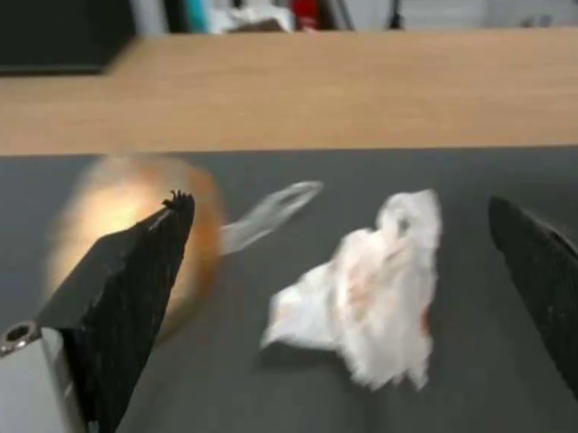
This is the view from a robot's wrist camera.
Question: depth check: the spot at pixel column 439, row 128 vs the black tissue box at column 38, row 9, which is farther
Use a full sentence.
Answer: Comparing the spot at pixel column 439, row 128 with the black tissue box at column 38, row 9, the object at greater depth is the black tissue box at column 38, row 9.

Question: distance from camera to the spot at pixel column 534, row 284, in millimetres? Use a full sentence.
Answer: Measured from the camera, the spot at pixel column 534, row 284 is 99mm away.

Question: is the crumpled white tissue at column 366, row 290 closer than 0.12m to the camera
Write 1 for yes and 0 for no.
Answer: 0

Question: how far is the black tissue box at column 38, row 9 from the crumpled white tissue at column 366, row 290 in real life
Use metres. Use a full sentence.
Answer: The distance separating the crumpled white tissue at column 366, row 290 and the black tissue box at column 38, row 9 is roughly 0.464m.

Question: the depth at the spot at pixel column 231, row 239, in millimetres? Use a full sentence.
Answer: The distance between the lens and the spot at pixel column 231, row 239 is 255mm.

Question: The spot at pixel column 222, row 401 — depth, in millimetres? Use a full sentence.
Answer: Along the camera's viewing axis, the spot at pixel column 222, row 401 is 189mm out.

